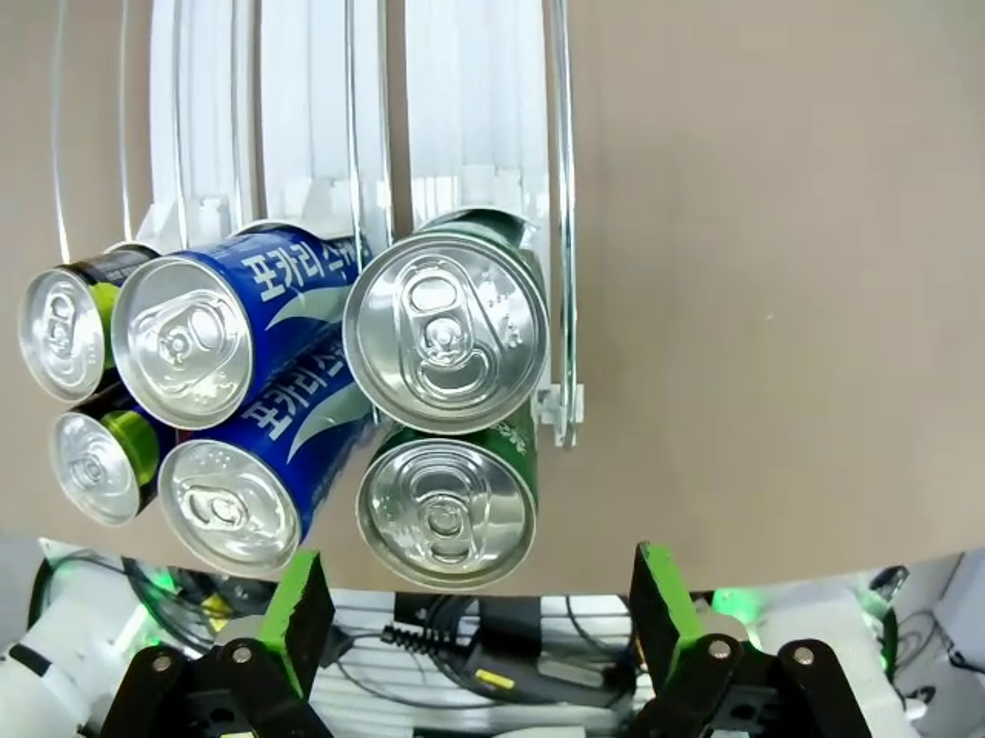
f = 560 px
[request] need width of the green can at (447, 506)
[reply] 5.1 centimeters
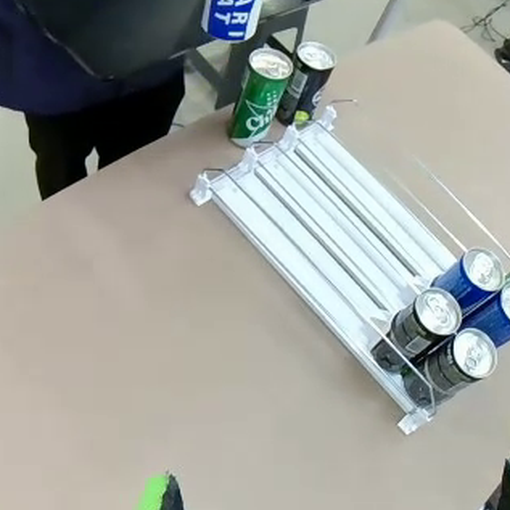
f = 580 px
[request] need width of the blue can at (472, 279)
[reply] 6.1 centimeters
